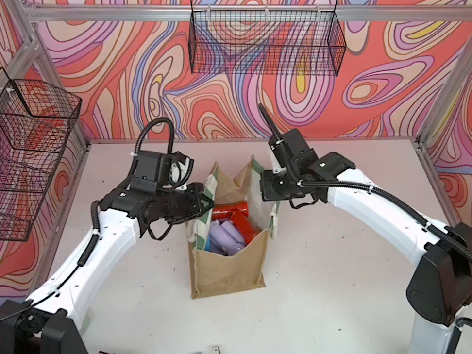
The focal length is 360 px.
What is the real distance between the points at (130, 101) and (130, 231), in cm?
70.2
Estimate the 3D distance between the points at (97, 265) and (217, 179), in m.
0.41
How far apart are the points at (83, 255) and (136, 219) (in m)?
0.10
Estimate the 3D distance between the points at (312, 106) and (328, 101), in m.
0.05
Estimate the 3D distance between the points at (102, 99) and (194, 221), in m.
0.61
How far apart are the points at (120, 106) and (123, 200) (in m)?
0.66
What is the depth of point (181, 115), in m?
1.19
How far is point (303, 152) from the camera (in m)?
0.67
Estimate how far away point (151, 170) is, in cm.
63.0
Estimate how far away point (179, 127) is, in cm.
122.6
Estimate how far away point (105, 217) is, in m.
0.55
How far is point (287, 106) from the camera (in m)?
1.17
